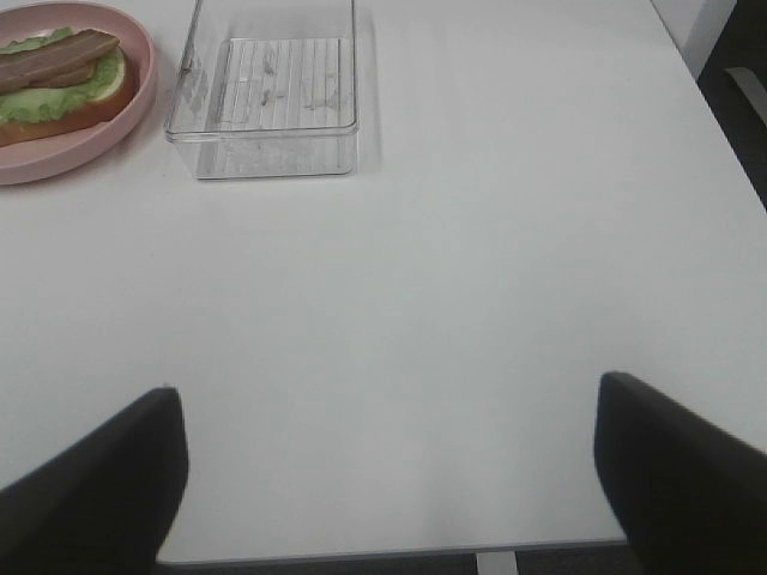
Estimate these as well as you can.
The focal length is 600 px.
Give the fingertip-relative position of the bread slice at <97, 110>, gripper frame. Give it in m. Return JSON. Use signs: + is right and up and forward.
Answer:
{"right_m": -0.213, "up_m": 0.017, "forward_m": 0.383}
